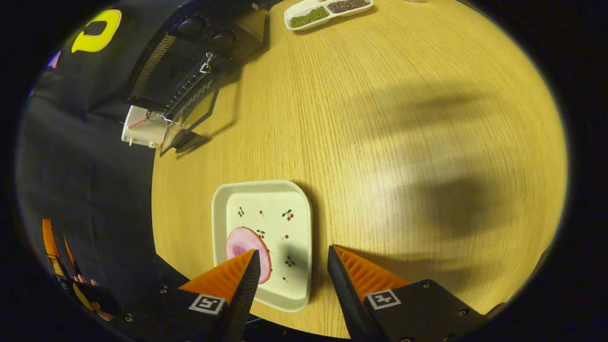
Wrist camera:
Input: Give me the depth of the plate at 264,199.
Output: 18.8 cm
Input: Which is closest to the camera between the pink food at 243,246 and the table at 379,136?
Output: the table
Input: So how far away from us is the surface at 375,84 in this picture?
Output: 14.2 cm
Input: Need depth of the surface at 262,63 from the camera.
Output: 23.7 cm
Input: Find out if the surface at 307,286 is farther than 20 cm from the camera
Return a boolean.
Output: false
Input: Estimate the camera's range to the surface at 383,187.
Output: 13.1 cm
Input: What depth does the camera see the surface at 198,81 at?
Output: 26.8 cm
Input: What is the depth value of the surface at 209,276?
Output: 8.8 cm
